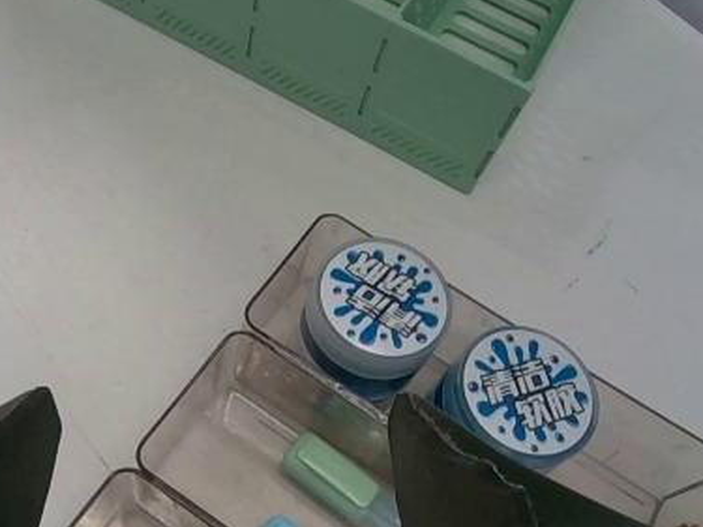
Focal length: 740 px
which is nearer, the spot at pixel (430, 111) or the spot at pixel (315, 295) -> The spot at pixel (315, 295).
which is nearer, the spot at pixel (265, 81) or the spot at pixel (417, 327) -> The spot at pixel (417, 327).
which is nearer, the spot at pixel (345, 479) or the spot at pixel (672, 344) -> The spot at pixel (345, 479).
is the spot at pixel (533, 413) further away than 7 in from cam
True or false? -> True.
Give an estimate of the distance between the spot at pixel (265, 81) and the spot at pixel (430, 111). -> 4.4 in.
